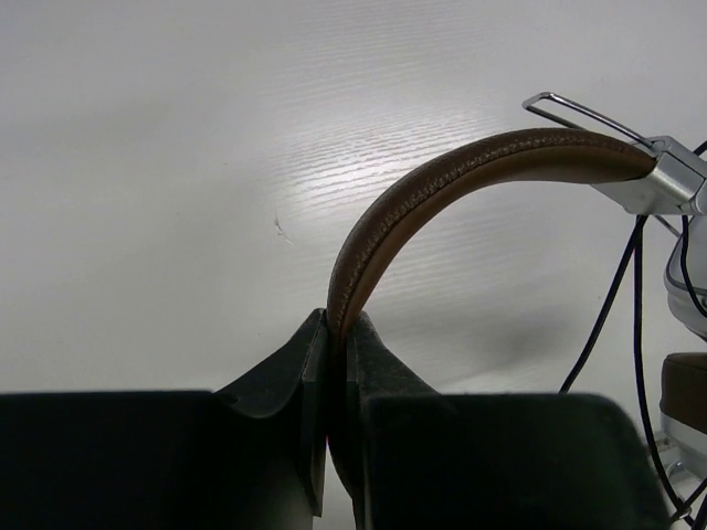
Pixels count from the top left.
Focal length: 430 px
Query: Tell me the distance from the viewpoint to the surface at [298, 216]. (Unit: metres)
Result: Estimated at 0.265 m.
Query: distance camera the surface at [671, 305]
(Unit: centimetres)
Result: Close to 16.1 cm.
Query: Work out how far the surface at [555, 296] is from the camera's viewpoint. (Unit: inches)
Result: Maybe 11.0 in.
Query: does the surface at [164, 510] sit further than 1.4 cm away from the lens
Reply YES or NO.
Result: YES.
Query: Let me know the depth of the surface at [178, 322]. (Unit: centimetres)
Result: The depth is 25.0 cm.
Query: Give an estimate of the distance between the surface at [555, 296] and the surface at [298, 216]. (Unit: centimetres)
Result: My estimate is 17.2 cm.
